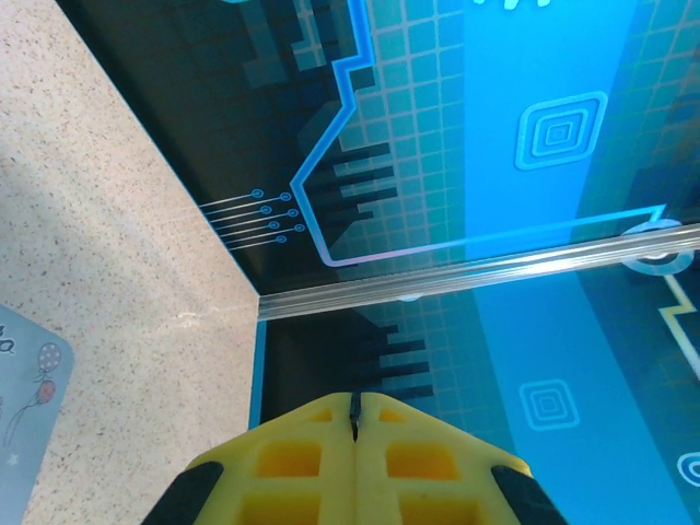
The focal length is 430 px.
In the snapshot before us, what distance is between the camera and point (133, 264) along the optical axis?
18.27 inches

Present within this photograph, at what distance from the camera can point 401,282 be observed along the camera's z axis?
84.0 centimetres

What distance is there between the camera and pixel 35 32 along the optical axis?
1.245 ft

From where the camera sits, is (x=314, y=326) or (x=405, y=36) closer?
(x=405, y=36)

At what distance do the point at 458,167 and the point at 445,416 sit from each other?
0.40 meters

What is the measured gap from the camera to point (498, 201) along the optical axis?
70.6 cm

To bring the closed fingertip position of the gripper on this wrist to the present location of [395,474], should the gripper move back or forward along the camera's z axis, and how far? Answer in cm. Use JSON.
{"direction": "back", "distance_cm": 2.9}

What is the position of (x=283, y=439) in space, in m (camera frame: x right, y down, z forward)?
(-0.011, 0.029, 0.070)

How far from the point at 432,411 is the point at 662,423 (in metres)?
0.33

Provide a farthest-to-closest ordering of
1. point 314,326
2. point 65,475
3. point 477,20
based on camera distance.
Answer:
point 314,326
point 477,20
point 65,475

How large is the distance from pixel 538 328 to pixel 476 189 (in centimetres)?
27.1

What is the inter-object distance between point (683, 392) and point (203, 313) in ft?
2.35

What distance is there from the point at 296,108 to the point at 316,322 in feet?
1.44

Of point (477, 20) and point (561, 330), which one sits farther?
point (561, 330)

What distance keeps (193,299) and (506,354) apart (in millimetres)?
516

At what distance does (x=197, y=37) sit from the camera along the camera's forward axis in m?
0.47

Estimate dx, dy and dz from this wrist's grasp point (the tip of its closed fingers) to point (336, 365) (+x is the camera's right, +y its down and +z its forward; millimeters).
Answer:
(-26, 158, 694)

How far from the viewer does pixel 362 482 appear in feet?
0.19

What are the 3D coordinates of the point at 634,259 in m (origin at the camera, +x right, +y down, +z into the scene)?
(0.524, -0.004, 0.776)

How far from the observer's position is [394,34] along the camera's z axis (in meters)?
0.49

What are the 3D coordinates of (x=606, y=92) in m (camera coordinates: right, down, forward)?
(0.340, -0.225, 0.559)

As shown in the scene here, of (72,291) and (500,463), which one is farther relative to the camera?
(72,291)

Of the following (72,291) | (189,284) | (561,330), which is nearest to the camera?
(72,291)

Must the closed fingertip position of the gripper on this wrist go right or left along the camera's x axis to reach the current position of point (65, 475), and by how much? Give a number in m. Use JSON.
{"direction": "left", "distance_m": 0.225}

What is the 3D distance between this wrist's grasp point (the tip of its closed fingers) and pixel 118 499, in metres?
0.40

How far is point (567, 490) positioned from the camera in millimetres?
590

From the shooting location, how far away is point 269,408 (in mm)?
765
